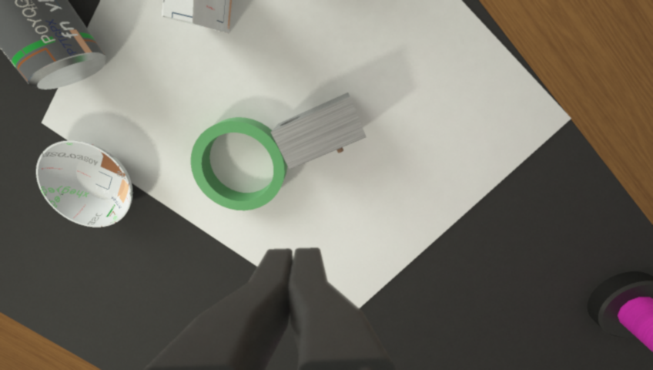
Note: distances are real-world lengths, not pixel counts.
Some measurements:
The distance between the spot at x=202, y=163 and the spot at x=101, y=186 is 5.4 inches.
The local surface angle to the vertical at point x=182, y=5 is 90 deg.
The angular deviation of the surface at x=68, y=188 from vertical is 46 deg.
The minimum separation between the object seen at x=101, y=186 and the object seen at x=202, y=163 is 2.7 inches.
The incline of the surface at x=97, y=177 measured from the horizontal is 0 deg.
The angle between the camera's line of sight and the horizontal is 69 deg.
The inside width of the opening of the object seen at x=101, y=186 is 3.8 inches.
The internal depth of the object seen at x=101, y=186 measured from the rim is 1.0 inches.
